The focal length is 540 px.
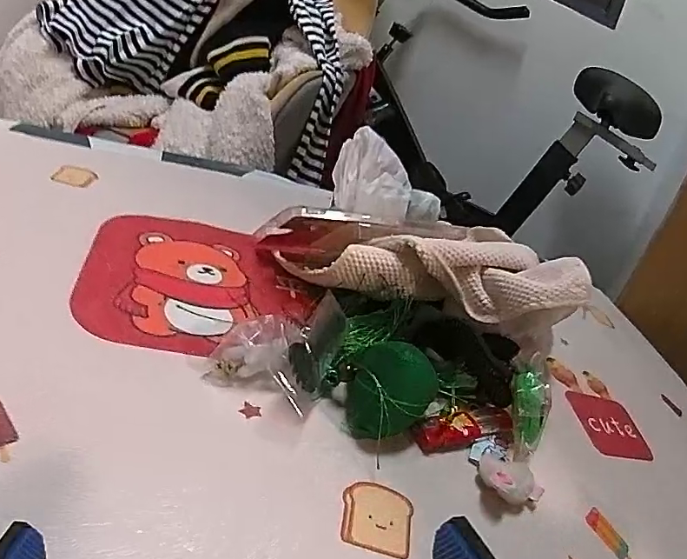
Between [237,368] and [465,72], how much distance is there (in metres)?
1.329

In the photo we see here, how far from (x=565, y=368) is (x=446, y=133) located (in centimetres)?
108.9

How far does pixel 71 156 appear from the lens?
0.504m

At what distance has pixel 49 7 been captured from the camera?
763 mm

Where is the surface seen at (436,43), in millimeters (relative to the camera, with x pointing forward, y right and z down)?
(1418, 288, -676)

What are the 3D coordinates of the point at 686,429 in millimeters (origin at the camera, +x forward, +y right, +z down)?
(505, 403, 143)

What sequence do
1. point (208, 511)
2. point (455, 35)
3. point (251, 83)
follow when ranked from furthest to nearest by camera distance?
1. point (455, 35)
2. point (251, 83)
3. point (208, 511)

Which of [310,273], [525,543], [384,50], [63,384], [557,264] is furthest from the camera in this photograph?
[384,50]

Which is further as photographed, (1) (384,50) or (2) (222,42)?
(1) (384,50)

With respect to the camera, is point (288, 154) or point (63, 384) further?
point (288, 154)

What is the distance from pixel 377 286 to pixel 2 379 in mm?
257

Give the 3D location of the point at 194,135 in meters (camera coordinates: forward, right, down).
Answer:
(0.756, -0.212, -0.220)

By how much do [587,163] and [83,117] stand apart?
46.08 inches

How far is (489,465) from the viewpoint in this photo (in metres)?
0.306

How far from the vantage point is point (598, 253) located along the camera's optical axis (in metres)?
1.328

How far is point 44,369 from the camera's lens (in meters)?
0.255

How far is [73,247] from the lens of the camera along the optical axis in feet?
1.189

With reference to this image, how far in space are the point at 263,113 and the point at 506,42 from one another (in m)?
0.917

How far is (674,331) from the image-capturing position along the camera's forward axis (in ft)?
2.461

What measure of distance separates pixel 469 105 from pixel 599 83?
1.551 ft

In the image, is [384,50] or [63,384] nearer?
[63,384]

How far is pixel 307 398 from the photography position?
31.4 cm

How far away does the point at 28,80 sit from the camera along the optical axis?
0.771 m
